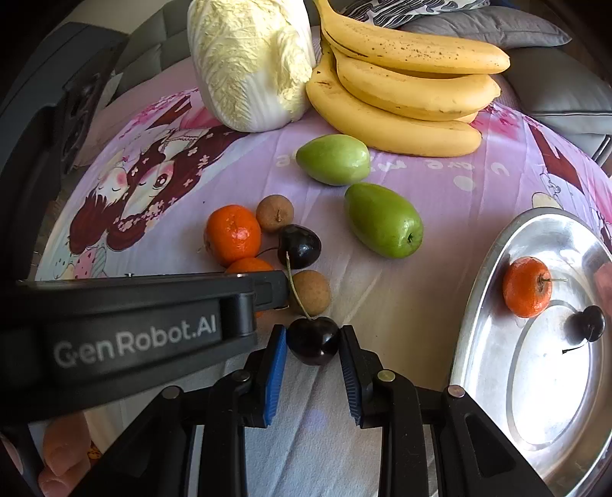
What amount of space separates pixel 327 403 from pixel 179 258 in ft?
0.488

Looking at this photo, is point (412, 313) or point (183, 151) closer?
point (412, 313)

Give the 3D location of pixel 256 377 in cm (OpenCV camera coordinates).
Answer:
(-2.0, 4.1, 8.1)

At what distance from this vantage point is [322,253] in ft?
0.486

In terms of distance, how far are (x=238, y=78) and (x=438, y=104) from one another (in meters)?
0.155

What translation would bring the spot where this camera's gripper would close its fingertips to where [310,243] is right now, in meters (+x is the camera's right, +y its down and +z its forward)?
(-0.001, -0.052, 0.009)

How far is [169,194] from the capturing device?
0.201 metres

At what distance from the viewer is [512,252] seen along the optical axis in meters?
0.103

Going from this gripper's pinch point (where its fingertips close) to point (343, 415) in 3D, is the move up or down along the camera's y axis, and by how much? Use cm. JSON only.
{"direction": "down", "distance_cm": 4.1}

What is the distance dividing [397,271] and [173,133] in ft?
1.078

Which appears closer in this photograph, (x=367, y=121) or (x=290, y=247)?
(x=290, y=247)

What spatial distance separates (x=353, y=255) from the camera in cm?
14.4

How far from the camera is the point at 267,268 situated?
127mm

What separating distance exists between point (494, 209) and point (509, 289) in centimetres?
6.9

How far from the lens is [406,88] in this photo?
5.00 inches

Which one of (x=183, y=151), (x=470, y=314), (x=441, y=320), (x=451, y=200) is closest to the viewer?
(x=470, y=314)

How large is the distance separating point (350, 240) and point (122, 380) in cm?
14.0

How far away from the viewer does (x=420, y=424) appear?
0.053 m

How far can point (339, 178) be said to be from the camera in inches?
6.06

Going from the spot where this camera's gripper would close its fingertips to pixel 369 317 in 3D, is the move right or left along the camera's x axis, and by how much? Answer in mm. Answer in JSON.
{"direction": "right", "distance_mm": 32}

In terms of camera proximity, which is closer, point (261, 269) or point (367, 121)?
point (261, 269)

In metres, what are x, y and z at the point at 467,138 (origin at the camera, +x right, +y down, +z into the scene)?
(0.140, -0.117, 0.150)

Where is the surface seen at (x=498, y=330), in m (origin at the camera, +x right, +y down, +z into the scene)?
(0.116, 0.038, 0.107)

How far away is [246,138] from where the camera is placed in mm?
210

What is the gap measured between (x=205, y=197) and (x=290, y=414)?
181 millimetres

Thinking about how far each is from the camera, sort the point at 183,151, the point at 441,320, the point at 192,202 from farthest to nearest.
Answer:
the point at 183,151 → the point at 192,202 → the point at 441,320

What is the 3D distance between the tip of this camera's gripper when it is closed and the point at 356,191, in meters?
0.089
